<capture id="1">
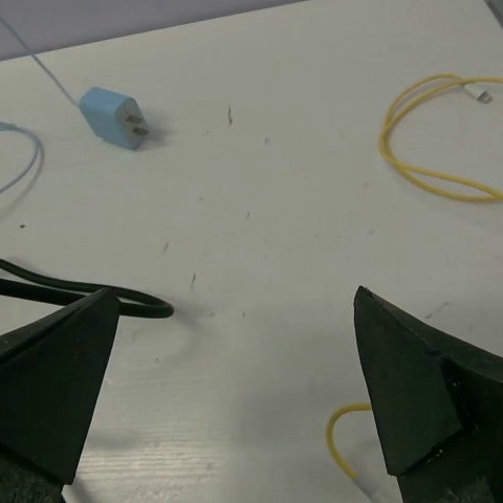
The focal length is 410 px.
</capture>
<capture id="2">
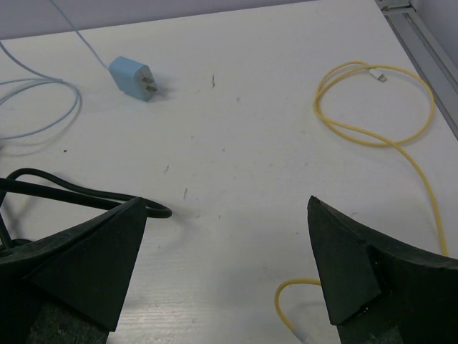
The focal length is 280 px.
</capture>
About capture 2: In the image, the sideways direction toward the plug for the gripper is left.
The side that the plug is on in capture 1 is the left.
